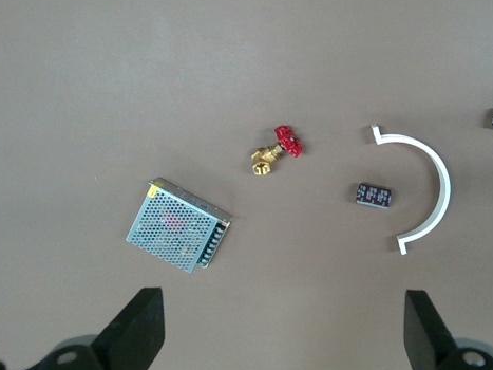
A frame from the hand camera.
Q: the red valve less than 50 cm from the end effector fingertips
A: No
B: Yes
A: B
